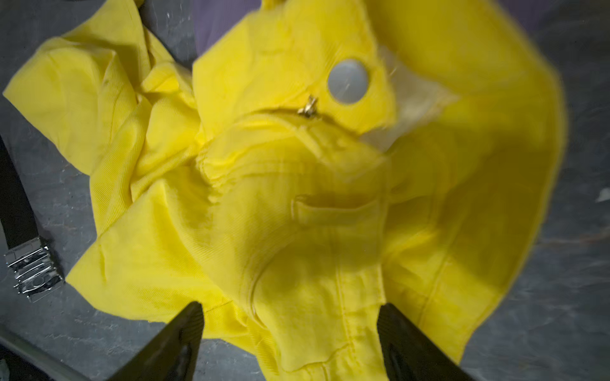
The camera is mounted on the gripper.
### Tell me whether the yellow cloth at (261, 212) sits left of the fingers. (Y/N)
Y

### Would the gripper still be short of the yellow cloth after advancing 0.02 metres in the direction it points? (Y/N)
Y

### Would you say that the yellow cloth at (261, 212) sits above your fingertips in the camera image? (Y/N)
Y

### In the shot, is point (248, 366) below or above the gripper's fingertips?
below

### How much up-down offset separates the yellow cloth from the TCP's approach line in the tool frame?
0.017 metres up

